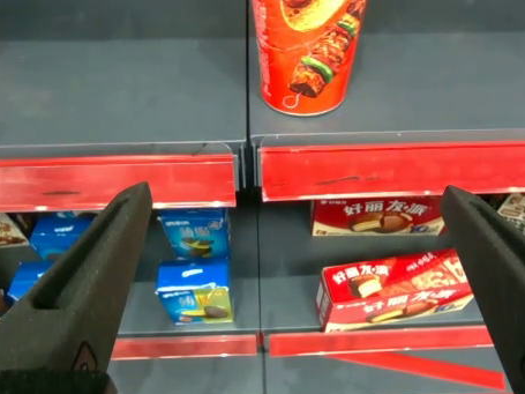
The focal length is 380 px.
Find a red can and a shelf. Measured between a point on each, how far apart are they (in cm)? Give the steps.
Red can: pixel (302, 52), depth ~ 25.0 cm
Shelf: pixel (77, 81), depth ~ 31.5 cm
Gap across the image ~ 18.3 cm
Depth gap = 31.5 - 25.0 = 6.5 cm
Total distance = sqrt(gap across the image**2 + depth gap**2) = sqrt(18.3**2 + 6.5**2) = 19.4 cm
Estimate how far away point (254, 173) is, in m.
0.286
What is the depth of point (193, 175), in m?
0.278
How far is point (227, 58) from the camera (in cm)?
33.6
